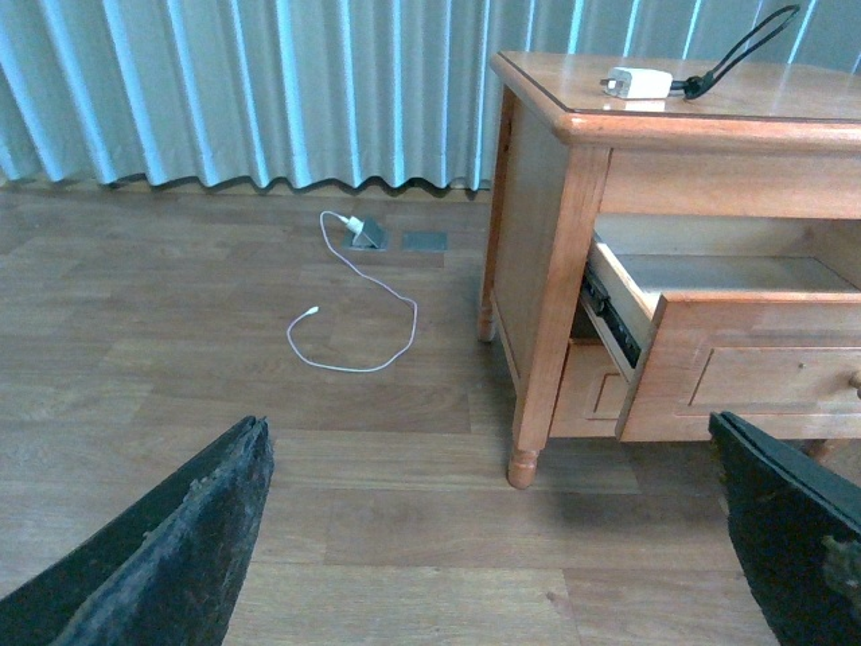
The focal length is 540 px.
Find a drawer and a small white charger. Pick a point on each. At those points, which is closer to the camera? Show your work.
Drawer: pixel (716, 312), depth: about 38.8 cm
Small white charger: pixel (626, 84), depth: about 49.8 cm
Depths: 38.8 < 49.8
Closer: drawer
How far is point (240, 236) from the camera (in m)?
1.470
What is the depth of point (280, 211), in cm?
162.9
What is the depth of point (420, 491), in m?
0.753
